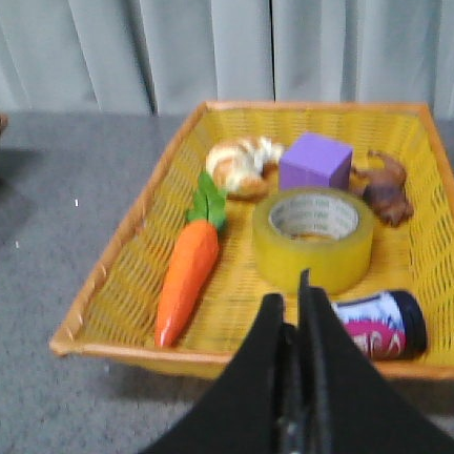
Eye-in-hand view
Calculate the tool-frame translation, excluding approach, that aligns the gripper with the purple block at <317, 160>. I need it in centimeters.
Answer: Right 2.7 cm, then down 8.8 cm
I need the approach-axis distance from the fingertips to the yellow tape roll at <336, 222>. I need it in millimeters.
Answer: 365 mm
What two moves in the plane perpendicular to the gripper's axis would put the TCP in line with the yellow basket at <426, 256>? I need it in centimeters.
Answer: Right 12.1 cm, then down 14.9 cm
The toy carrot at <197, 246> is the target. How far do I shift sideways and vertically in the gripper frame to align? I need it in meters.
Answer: Left 0.085 m, then down 0.139 m
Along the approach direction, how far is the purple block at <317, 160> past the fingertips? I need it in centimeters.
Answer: 41.2 cm
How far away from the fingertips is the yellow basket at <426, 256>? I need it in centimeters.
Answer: 37.1 cm
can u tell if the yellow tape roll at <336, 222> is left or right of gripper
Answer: Right
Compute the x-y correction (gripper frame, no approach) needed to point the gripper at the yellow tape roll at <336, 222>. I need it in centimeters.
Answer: Right 4.4 cm, then down 13.7 cm
